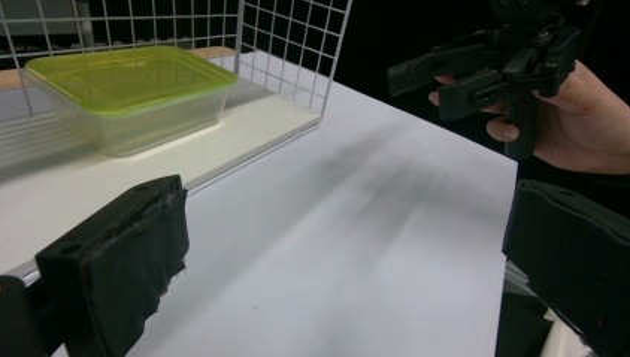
Who's farther from the camera here, point x=169, y=163 or point x=247, y=263?
point x=169, y=163
Less than 500 millimetres between the lens and point x=578, y=91?
yes
Seen from the camera, which is farther off, point x=259, y=203 or point x=262, y=253?
point x=259, y=203
